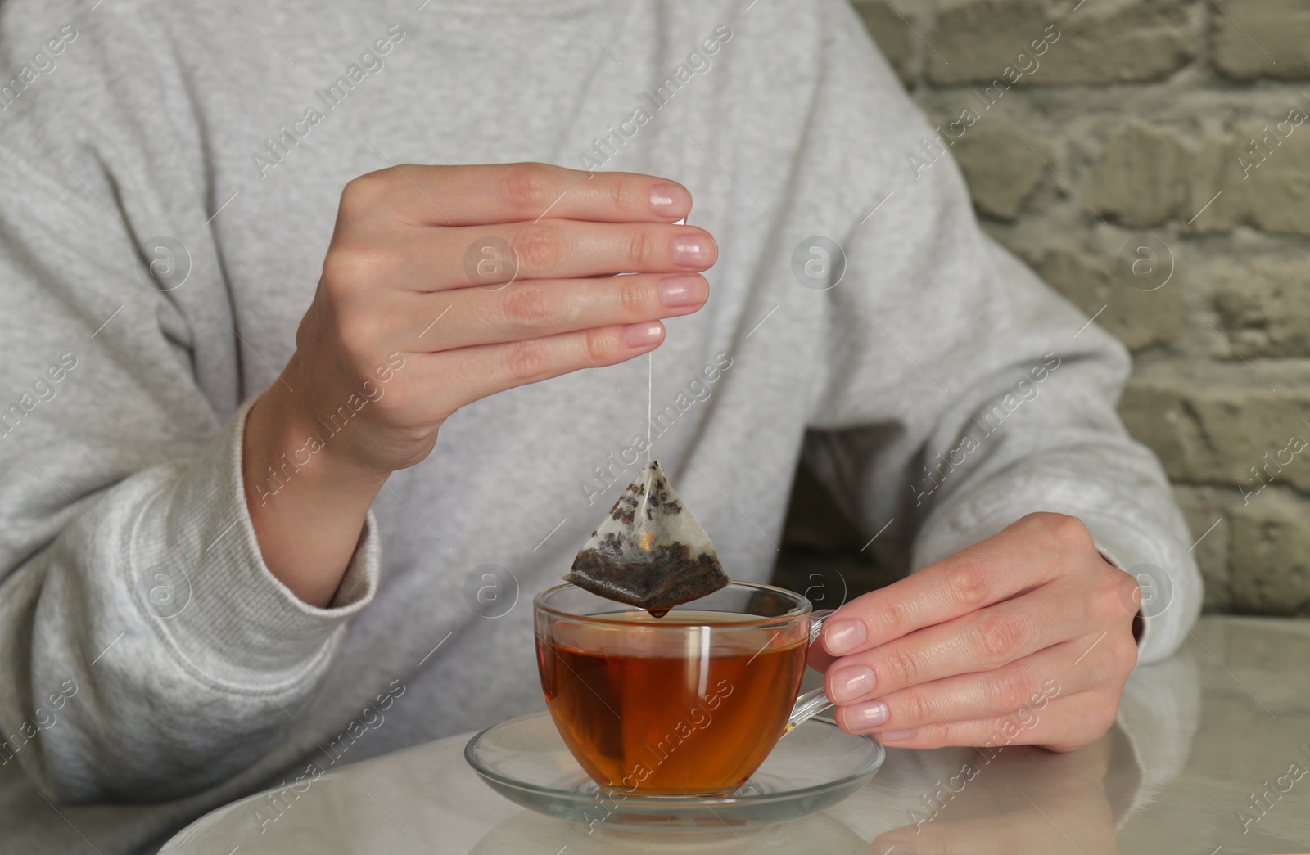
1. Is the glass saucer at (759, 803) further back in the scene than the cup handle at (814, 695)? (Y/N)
N
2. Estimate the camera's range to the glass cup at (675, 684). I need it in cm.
Approx. 50.1cm
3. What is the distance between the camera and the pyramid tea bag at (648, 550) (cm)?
Approx. 54.8cm
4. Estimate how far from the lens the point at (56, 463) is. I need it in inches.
Approx. 26.4in
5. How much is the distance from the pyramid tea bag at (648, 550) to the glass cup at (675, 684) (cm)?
Approx. 6.2cm
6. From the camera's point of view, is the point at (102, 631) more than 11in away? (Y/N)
Y
